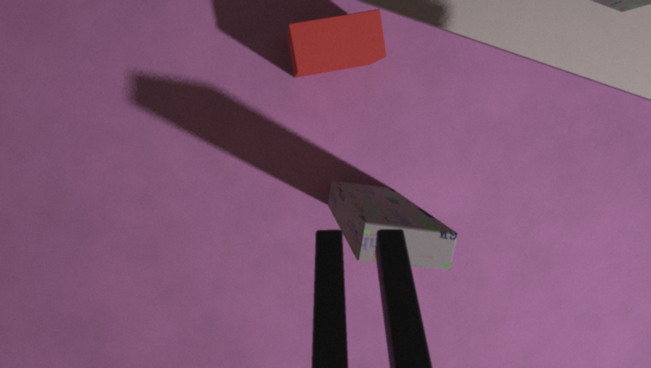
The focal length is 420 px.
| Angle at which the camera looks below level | 78° |
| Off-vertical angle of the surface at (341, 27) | 90° |
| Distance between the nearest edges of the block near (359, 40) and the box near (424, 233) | 3.6 in |
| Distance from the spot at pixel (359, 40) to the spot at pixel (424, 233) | 5.7 in |
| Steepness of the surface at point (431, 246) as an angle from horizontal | 0° |
